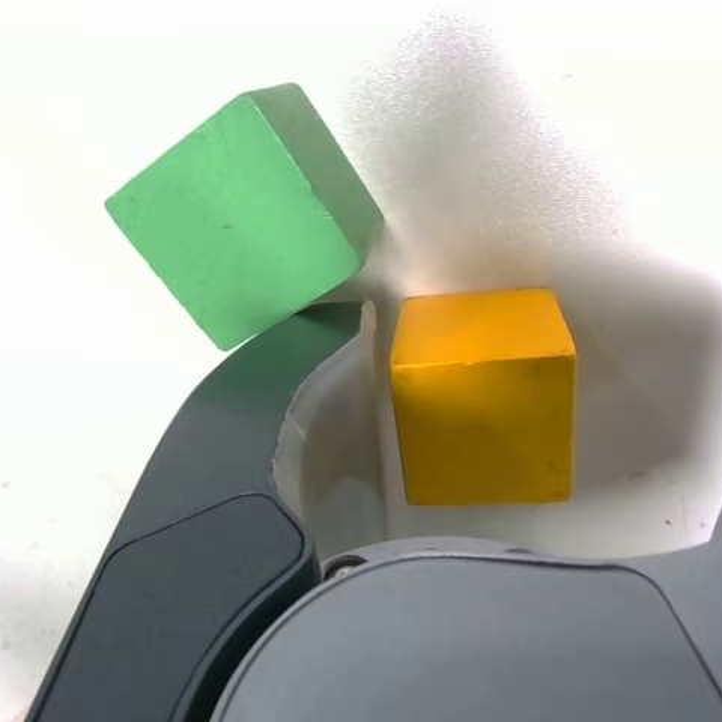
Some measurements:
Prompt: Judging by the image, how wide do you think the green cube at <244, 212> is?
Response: around 2.1 inches

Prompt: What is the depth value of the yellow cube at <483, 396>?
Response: around 4.9 inches

